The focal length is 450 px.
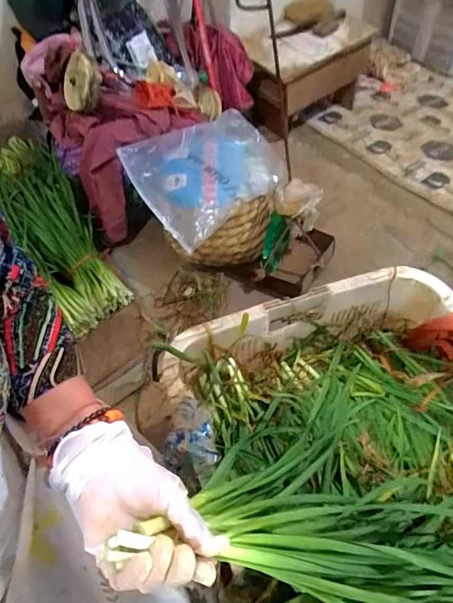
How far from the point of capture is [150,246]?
1375 millimetres

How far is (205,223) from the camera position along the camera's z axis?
1.110 m

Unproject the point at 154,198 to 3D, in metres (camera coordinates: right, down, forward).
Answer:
(-0.180, -0.258, 1.129)

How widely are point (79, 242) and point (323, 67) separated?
1267 mm

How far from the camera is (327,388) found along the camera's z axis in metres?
0.733

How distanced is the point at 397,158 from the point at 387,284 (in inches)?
47.69

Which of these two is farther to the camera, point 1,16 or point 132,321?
point 1,16

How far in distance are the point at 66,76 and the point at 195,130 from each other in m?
0.356

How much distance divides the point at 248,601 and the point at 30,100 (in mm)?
1408

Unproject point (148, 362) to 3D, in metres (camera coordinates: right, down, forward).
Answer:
(-0.179, 0.140, 1.025)

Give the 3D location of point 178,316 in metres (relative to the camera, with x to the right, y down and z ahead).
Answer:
(-0.121, 0.040, 1.139)

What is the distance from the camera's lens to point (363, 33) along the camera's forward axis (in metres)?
2.105

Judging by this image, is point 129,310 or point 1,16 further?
point 1,16

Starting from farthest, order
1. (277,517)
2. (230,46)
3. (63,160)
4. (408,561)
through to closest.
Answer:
1. (230,46)
2. (63,160)
3. (408,561)
4. (277,517)

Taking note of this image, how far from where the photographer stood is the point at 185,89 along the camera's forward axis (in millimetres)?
1234

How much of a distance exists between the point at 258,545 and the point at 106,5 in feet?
4.267

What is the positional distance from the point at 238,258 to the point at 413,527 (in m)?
0.824

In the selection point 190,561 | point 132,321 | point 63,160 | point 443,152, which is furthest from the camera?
point 443,152

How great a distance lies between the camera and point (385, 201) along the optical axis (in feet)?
5.322

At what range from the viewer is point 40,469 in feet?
1.347

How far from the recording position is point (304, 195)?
1138 millimetres

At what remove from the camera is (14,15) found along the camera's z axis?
123.6cm

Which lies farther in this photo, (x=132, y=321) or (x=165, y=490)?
(x=132, y=321)
